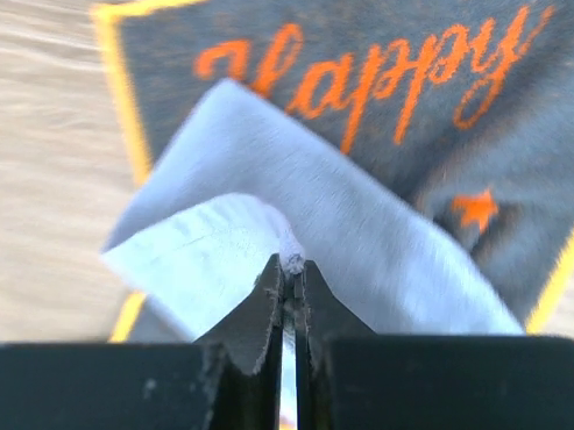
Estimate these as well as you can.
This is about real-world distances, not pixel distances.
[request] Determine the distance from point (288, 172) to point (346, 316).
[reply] Just about 14.2 cm.
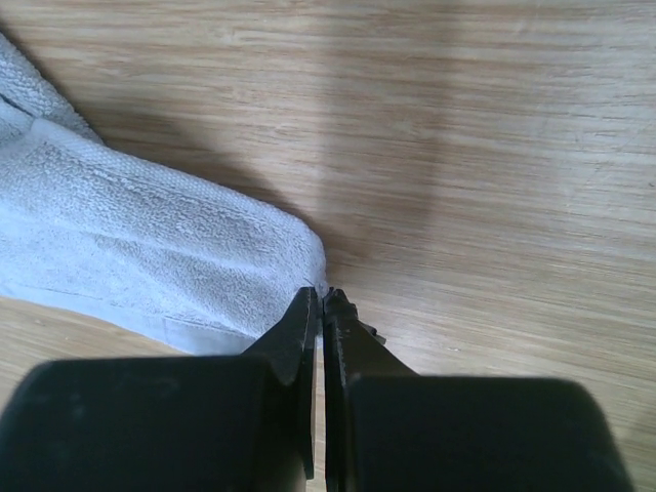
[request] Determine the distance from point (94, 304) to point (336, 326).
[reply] Just about 17.1 cm.
